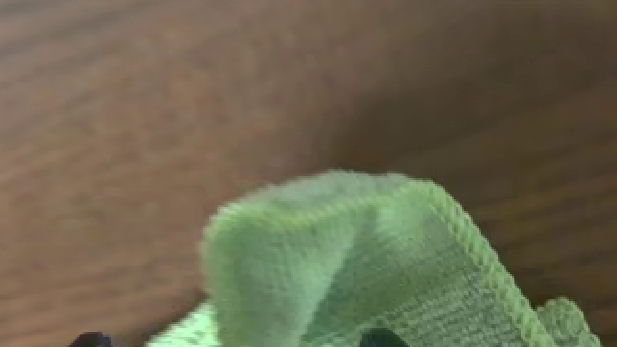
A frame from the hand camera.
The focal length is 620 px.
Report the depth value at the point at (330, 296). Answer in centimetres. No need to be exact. 14 cm.
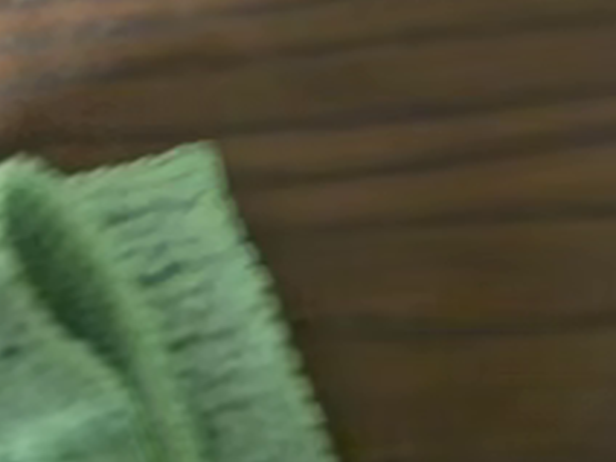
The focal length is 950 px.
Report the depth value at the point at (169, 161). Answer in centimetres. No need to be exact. 11 cm.
